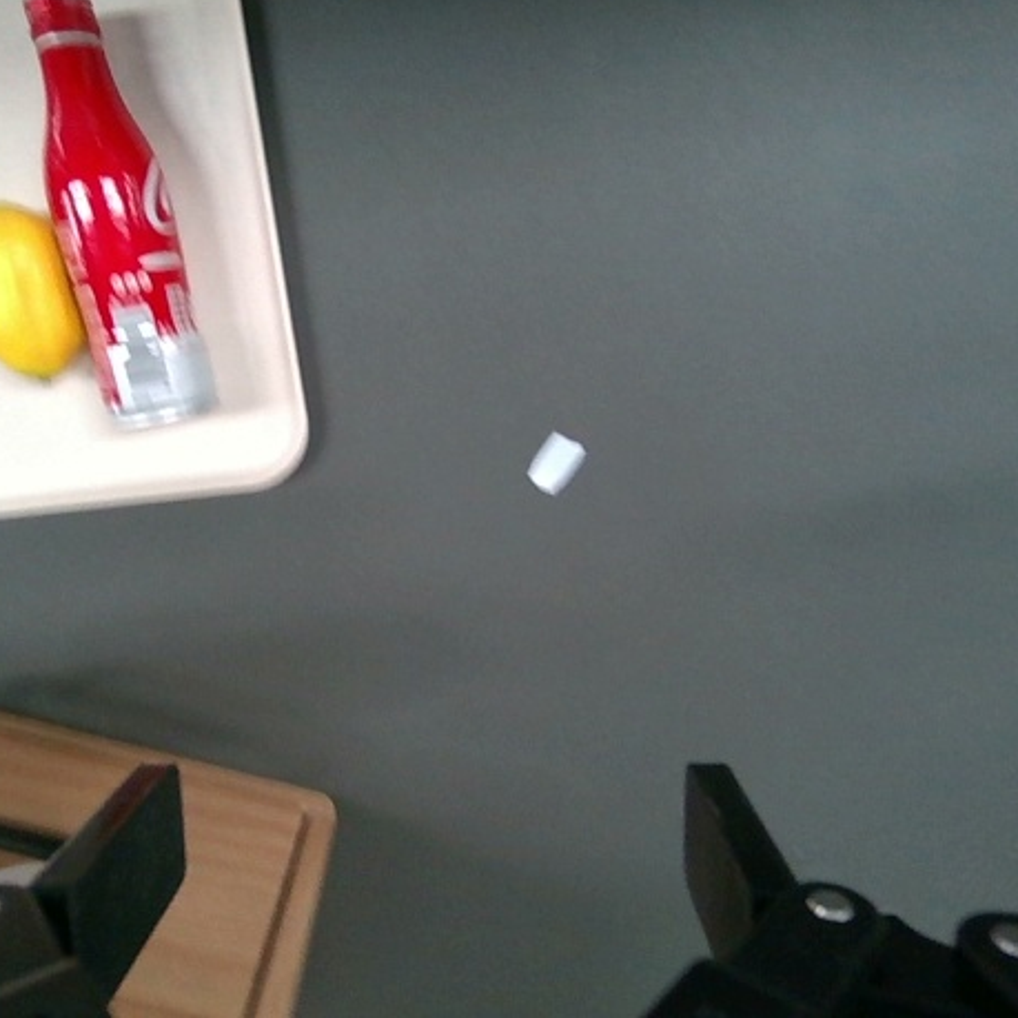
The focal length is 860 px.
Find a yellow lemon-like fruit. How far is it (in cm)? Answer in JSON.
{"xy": [21, 309], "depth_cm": 38.9}
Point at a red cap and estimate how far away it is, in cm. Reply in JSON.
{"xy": [60, 7], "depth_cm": 35.9}
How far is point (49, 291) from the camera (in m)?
0.39
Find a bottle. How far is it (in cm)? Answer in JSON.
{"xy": [109, 207], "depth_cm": 36.9}
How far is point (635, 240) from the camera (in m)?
0.43
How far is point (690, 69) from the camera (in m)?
0.41
